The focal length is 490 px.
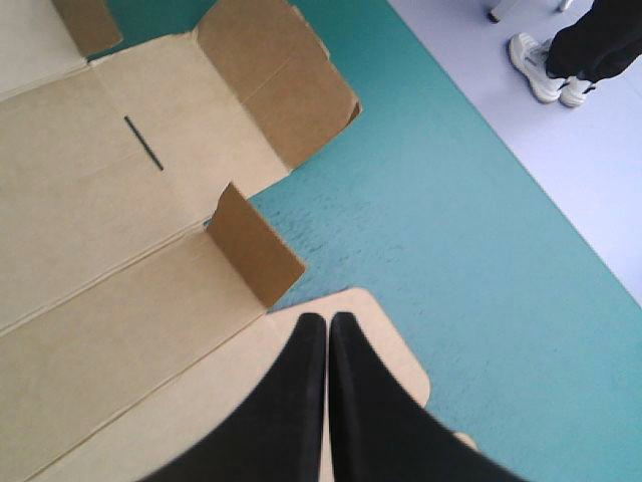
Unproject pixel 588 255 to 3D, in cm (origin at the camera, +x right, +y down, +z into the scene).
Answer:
(31.9, 4.5, 59.5)

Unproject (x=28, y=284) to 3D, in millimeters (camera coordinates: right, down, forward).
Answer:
(-224, 52, 385)

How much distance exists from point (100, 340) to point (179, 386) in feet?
0.23

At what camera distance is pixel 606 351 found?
1.823 feet

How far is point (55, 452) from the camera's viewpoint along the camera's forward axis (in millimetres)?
356

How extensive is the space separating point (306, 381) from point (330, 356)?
1.4 centimetres

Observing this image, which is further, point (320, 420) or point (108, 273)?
point (108, 273)

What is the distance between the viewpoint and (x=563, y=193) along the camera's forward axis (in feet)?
2.91

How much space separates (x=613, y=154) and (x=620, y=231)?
0.621 ft

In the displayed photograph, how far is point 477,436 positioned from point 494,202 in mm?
251

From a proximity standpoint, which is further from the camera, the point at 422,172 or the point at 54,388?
the point at 422,172

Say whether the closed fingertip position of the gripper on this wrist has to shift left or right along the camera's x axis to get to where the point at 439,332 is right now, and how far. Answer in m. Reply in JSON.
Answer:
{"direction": "right", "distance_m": 0.117}

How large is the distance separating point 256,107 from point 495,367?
0.35 m

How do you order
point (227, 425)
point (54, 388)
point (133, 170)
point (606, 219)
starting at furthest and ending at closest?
1. point (606, 219)
2. point (133, 170)
3. point (54, 388)
4. point (227, 425)

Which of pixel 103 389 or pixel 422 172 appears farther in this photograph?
pixel 422 172

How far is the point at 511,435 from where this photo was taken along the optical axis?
1.584ft

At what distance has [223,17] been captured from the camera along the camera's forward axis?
1.606 ft

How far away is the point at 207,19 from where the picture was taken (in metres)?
0.50

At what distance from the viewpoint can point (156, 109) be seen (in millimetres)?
467

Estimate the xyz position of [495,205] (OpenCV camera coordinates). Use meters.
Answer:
(0.201, -0.014, 0.572)

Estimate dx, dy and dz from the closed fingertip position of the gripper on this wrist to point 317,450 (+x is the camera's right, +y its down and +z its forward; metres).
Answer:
(-0.002, -0.001, -0.055)

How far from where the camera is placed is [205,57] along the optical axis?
0.50m

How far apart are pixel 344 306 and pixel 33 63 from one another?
351 mm

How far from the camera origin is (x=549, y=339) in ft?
1.75

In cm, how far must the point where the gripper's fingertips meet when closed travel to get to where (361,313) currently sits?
35.4

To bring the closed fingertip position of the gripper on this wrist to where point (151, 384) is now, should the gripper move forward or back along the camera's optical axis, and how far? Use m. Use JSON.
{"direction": "forward", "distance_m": 0.269}

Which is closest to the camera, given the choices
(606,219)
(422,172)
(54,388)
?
(54,388)
